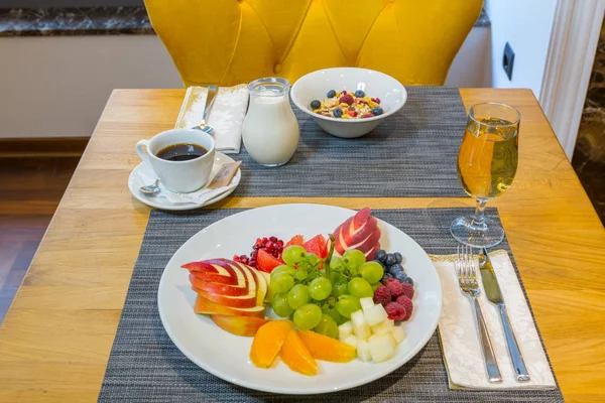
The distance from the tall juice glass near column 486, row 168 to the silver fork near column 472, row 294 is 16.3 cm.
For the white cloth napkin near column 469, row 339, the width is 10.3 cm.
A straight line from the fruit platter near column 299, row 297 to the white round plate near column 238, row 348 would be 8.7 cm long.
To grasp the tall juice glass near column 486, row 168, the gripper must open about 7.0 cm.
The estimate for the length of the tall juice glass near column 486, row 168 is 17.5 cm.
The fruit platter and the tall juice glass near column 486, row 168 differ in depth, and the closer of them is the fruit platter.
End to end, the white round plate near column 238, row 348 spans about 30.6 cm.
